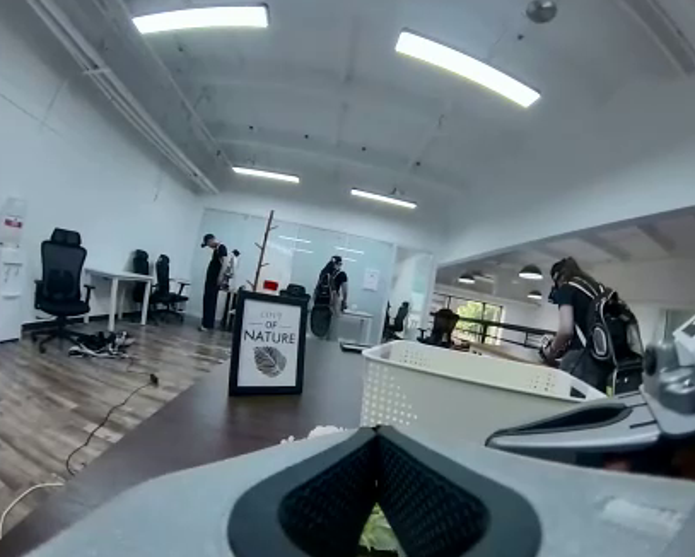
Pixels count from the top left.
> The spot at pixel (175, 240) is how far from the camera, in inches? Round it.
About 181 in.
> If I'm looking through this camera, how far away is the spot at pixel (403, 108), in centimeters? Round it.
About 329 cm.
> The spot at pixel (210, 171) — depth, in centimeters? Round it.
About 497 cm.
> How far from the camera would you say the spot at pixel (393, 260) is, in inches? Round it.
About 208 in.
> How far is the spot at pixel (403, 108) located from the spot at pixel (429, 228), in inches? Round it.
About 107 in.
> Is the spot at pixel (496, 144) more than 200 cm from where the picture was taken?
Yes.
